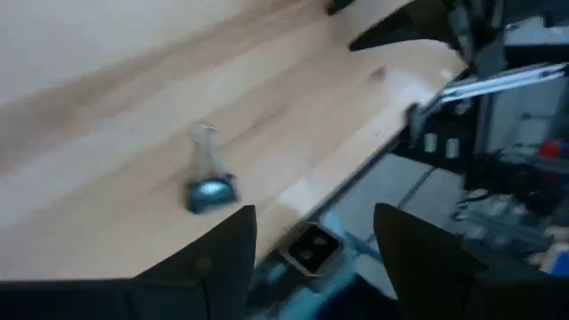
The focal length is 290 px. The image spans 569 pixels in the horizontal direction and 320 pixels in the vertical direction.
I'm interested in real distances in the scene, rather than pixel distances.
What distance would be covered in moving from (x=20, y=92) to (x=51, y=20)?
0.108 feet

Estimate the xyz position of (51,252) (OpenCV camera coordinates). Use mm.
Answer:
(-119, 45, 143)

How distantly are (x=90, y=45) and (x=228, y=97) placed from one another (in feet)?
0.254

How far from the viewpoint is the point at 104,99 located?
0.140 m

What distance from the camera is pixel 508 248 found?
343.8 centimetres

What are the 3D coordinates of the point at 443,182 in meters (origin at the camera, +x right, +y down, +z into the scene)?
(1.664, 0.211, 3.047)

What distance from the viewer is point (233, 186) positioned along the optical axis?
0.651ft

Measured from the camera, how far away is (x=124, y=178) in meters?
0.157

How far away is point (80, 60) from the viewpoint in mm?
130

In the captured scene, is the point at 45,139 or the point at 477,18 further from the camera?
the point at 477,18

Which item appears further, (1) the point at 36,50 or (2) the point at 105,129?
(2) the point at 105,129

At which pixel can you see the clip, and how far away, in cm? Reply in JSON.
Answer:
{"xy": [207, 178], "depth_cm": 19.2}

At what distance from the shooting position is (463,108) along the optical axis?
1.704 feet

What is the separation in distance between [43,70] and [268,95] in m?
0.125

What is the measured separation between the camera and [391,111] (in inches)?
13.02

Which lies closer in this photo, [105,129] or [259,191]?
[105,129]

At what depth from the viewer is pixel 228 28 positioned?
6.81 inches

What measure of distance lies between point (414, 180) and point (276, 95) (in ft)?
8.609
